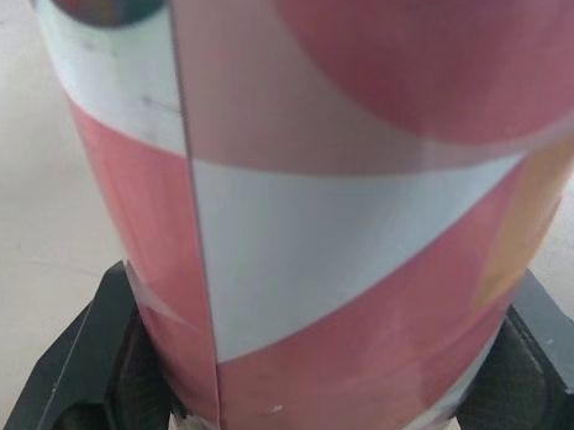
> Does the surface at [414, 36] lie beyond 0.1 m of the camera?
No
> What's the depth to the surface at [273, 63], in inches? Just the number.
1.6
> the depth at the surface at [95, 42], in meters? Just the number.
0.045
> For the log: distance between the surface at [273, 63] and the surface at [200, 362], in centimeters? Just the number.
3.5
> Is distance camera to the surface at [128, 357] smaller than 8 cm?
Yes
